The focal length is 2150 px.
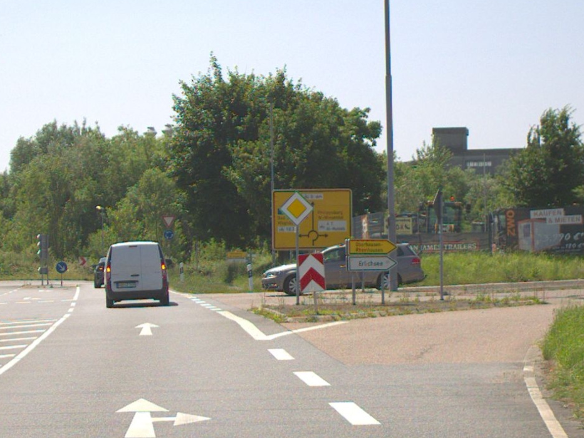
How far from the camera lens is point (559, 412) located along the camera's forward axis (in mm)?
19390

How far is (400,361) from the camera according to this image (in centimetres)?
2823

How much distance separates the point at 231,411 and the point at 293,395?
2.19m

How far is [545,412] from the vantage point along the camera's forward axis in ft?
63.9

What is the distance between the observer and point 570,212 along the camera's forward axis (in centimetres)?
7788

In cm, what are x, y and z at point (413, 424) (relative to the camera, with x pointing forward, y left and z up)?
(1843, -104, -175)

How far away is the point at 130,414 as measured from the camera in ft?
65.9

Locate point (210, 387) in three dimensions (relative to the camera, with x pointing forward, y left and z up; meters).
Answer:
(24.01, 0.91, -1.88)

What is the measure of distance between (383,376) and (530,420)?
684 centimetres

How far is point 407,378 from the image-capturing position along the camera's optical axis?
82.2ft

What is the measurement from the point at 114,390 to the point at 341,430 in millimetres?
6017

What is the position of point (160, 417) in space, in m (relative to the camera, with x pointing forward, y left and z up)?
(19.33, 1.19, -1.78)

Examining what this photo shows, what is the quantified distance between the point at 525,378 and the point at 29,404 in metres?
6.21

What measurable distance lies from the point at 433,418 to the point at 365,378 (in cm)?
631

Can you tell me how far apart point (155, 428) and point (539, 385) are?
6367 mm

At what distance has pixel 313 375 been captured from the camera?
26.0m

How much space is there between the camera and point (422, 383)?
24.0 m

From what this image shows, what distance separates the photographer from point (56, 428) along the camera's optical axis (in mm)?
18632
